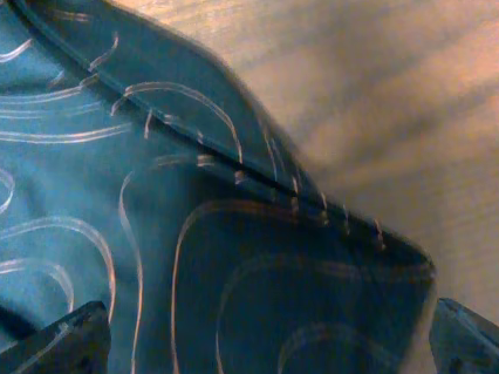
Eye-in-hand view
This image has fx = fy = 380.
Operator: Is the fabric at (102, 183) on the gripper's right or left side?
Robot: left
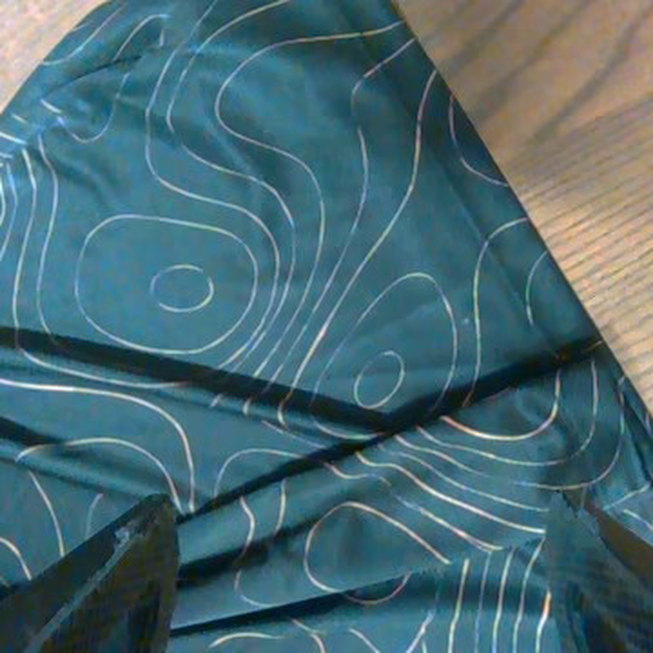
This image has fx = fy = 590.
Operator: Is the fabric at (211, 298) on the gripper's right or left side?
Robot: left
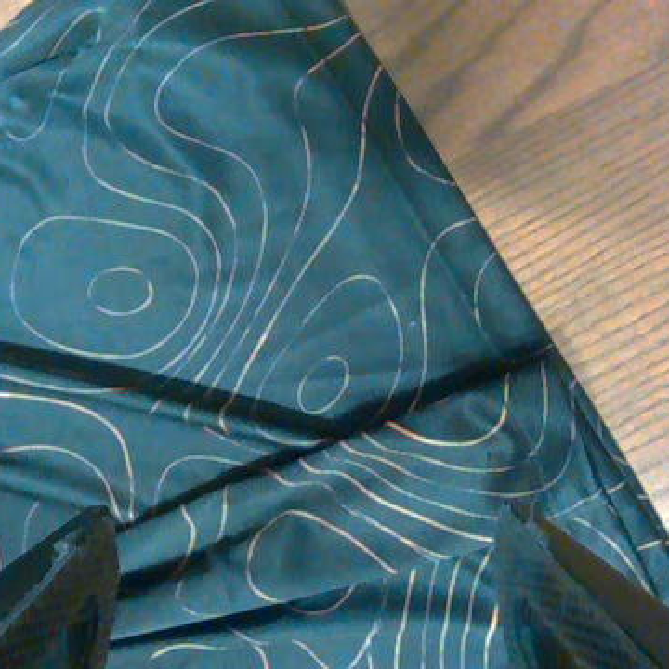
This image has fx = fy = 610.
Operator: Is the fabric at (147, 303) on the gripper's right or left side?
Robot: left
